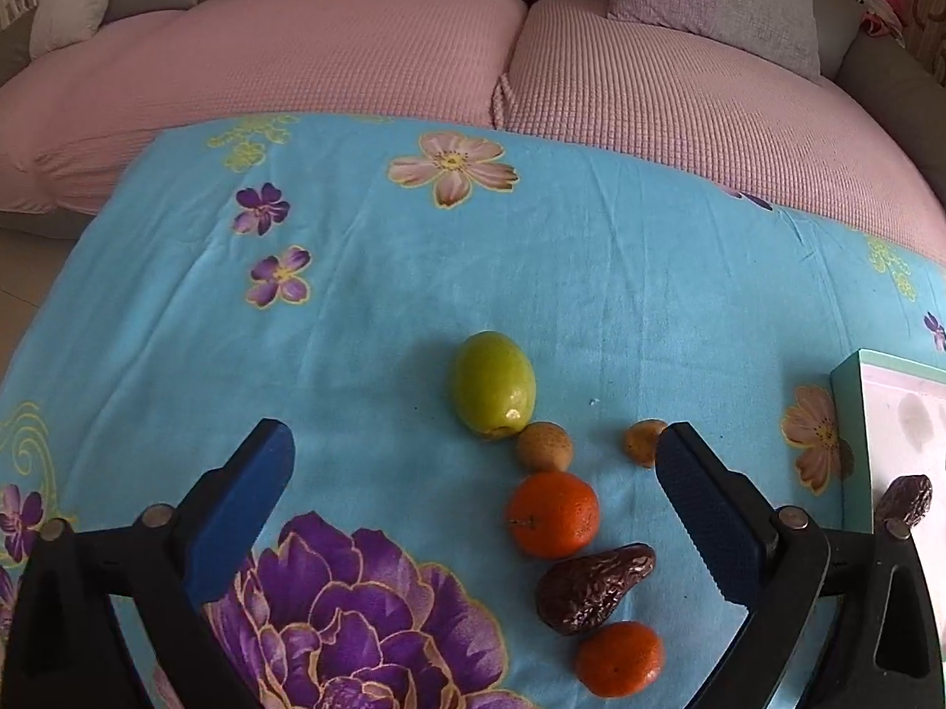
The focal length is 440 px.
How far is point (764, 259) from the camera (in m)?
0.273
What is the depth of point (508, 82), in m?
0.465
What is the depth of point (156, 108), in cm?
39.8
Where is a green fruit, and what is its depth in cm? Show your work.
Location: (492, 380)
Endpoints: (493, 331), (493, 439)
Size in pixels = 439 - 331 = 108 px
Real size ~ 4.9 cm
Distance = focal length * real size / size in pixels = 440 * 4.9 / 108 = 20.0 cm
